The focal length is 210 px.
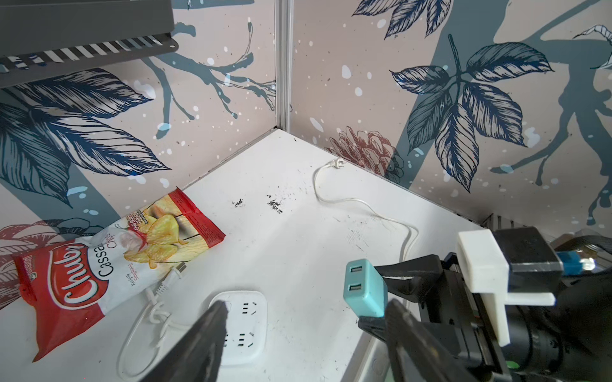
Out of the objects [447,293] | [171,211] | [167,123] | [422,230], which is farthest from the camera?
[422,230]

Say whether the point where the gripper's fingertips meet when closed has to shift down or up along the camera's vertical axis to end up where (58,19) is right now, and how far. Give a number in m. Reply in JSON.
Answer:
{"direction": "up", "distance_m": 0.200}

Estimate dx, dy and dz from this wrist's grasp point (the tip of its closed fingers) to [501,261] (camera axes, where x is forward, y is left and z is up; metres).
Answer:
(0.039, -0.123, 0.007)

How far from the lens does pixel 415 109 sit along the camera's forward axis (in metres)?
0.55

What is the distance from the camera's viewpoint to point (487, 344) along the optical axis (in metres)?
0.17

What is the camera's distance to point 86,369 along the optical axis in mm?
314

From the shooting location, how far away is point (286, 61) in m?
0.70

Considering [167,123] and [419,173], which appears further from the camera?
[419,173]

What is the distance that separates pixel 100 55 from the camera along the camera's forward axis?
0.24m

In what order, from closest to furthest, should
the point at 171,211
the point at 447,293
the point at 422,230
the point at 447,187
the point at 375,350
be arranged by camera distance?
the point at 447,293 < the point at 375,350 < the point at 171,211 < the point at 422,230 < the point at 447,187

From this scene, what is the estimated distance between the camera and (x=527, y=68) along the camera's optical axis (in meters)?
0.41

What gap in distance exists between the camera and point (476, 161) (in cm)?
54.6

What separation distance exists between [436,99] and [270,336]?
1.944 ft

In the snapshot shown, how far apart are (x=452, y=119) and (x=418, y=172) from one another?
172 millimetres

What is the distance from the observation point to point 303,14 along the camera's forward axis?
598 millimetres

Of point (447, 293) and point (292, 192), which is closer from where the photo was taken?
point (447, 293)

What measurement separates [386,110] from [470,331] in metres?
0.53

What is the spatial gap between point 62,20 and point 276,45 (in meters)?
0.55

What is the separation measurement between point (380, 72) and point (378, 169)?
0.29 m

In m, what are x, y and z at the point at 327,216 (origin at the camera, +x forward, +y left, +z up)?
(0.544, -0.058, -0.073)

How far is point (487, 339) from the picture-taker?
6.58 inches

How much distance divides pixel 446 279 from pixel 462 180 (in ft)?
1.65

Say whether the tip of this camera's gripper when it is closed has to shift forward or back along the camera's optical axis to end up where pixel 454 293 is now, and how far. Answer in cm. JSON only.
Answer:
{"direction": "forward", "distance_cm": 9.8}

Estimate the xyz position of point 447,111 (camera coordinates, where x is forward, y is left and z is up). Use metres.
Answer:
(0.517, -0.343, 0.168)

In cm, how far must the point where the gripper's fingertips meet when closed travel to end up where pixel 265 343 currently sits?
33.0

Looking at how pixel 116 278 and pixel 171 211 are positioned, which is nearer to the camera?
pixel 116 278

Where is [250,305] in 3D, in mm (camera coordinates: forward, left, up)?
(364, 92, -189)
